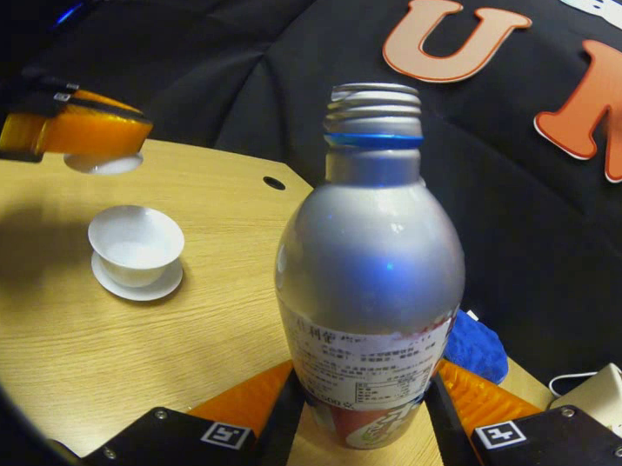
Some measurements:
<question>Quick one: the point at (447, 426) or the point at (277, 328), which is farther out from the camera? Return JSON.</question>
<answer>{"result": "point at (277, 328)"}</answer>
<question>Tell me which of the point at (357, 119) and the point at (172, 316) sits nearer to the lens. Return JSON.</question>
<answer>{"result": "point at (357, 119)"}</answer>
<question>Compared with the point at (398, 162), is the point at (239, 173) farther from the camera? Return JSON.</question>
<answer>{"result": true}</answer>
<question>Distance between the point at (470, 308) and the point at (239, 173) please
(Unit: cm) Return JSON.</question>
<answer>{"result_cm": 51.8}</answer>
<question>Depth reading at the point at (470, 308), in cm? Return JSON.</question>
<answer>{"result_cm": 36.8}</answer>
